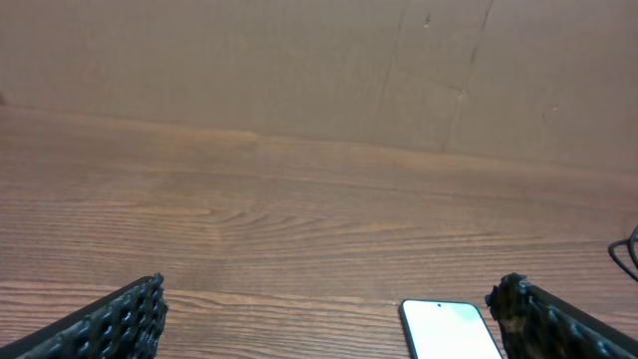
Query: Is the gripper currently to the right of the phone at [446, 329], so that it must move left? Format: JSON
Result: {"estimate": false}
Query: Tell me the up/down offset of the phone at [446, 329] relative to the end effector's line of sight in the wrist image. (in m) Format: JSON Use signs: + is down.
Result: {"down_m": 0.170}
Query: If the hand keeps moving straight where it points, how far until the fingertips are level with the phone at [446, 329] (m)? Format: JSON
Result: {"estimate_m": 0.126}
